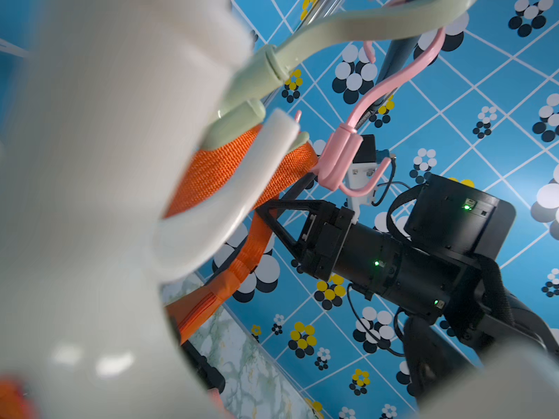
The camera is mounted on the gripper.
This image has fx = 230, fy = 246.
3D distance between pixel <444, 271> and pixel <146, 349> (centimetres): 24
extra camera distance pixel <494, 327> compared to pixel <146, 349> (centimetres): 11
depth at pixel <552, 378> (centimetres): 6
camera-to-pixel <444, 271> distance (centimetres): 22
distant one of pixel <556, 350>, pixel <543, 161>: pixel <543, 161>
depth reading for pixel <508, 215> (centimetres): 19
